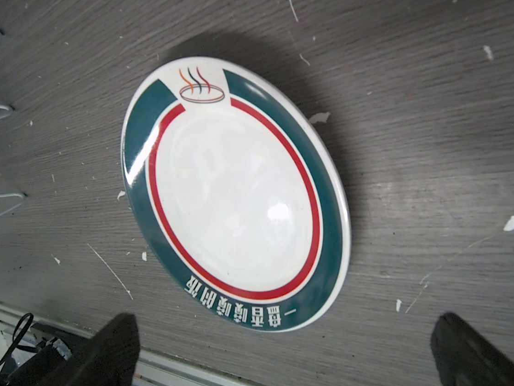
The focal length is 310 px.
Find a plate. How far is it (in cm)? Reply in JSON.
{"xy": [235, 191], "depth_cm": 20.9}
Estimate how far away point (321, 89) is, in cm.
16.5
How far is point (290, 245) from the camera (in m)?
0.20
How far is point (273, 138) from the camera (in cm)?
17.5
